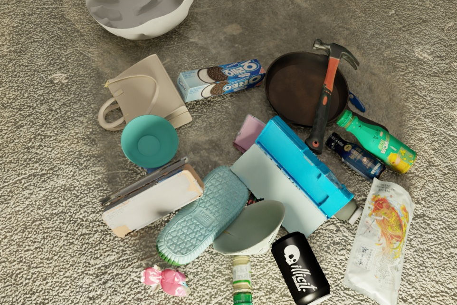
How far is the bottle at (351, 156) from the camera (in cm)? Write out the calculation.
Edge pixels: (328, 137), (380, 175)
Actual span ~ 15.9 cm
Span in pixels = sqrt((380 - 328)**2 + (175 - 137)**2) = 64 px
Focal length ~ 440 px
Depth = focal length * actual span / span in pixels = 440 * 15.9 / 64 = 109.3 cm
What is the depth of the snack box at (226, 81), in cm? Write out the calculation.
Edge pixels: (177, 88), (263, 69)
Actual span ~ 22.3 cm
Span in pixels = sqrt((263 - 177)**2 + (88 - 69)**2) = 88 px
Depth = focal length * actual span / span in pixels = 440 * 22.3 / 88 = 111.5 cm
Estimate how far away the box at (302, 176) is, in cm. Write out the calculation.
Edge pixels: (263, 128), (353, 223)
Actual span ~ 29.3 cm
Span in pixels = sqrt((353 - 263)**2 + (223 - 128)**2) = 131 px
Depth = focal length * actual span / span in pixels = 440 * 29.3 / 131 = 98.4 cm
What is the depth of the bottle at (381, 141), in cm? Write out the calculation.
Edge pixels: (340, 115), (411, 166)
Actual span ~ 21.6 cm
Span in pixels = sqrt((411 - 340)**2 + (166 - 115)**2) = 87 px
Depth = focal length * actual span / span in pixels = 440 * 21.6 / 87 = 109.2 cm
